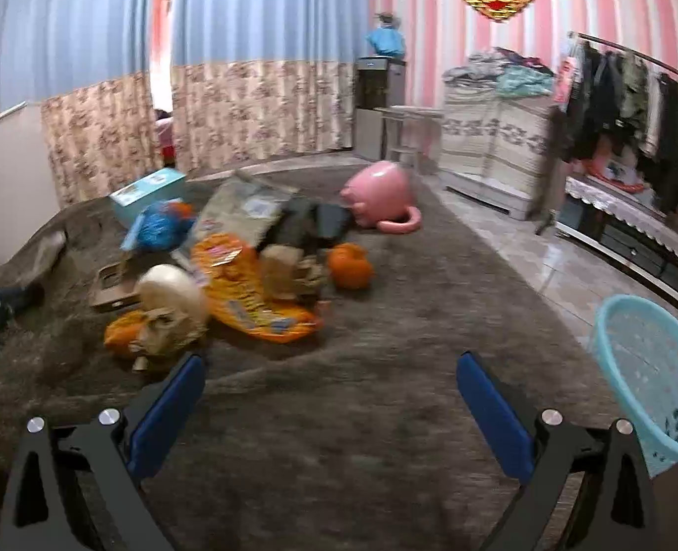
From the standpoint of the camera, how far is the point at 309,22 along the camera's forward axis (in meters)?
2.033

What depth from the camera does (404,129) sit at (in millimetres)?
2509

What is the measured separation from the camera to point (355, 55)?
8.079 feet

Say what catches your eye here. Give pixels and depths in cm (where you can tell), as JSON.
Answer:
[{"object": "light blue mesh basket", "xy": [660, 379]}, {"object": "tipped pink pot", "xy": [378, 198], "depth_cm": 36.1}, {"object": "cardboard tray", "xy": [115, 287], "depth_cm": 26.5}, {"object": "orange snack wrapper", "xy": [249, 300], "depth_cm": 25.0}, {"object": "blue plastic bag", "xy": [160, 228], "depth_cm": 29.3}, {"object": "flat printed sack", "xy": [244, 211], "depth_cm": 29.3}]

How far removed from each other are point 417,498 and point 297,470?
6.9 cm

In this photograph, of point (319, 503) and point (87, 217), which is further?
point (87, 217)

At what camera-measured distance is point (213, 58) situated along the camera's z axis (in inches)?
70.76

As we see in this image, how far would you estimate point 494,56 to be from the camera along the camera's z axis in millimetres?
1507

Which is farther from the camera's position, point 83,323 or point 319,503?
point 83,323

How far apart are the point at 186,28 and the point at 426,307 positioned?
257.1 cm

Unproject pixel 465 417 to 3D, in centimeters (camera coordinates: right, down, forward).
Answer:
(8.3, 9.4, 17.4)

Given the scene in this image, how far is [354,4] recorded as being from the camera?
2133 mm

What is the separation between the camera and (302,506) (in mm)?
126

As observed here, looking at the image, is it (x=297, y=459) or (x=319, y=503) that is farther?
(x=297, y=459)

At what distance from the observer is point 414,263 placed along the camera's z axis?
31.3 centimetres

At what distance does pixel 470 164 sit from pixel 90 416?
86.61 inches

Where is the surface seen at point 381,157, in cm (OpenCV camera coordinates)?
(40.7, -109.5, 269.5)

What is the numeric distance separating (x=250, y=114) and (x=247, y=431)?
2665 mm
